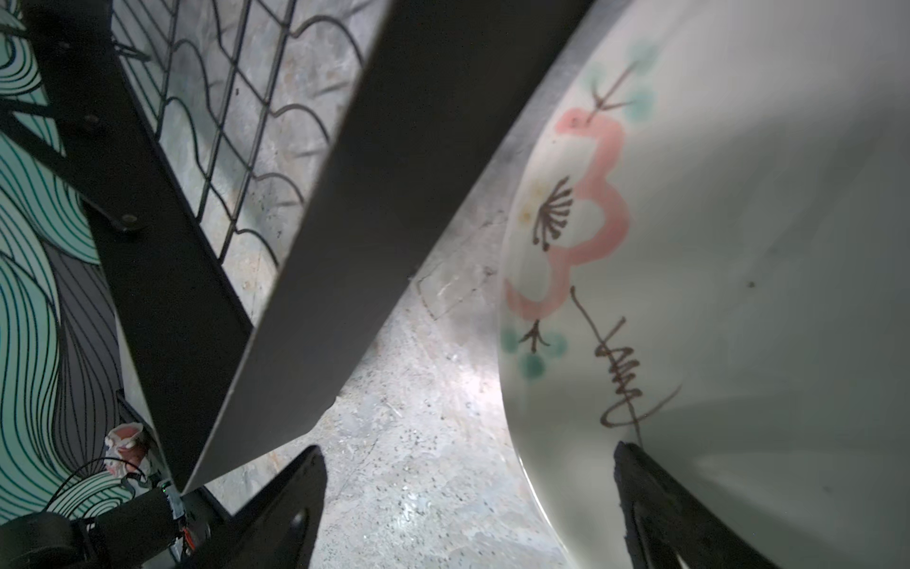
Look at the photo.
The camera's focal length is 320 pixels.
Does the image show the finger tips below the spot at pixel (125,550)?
nope
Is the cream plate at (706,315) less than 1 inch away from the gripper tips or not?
nope
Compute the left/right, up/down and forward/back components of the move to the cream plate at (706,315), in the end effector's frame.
right 6.4 cm / up 4.2 cm / forward 0.9 cm
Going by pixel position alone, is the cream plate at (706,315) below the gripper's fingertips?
nope
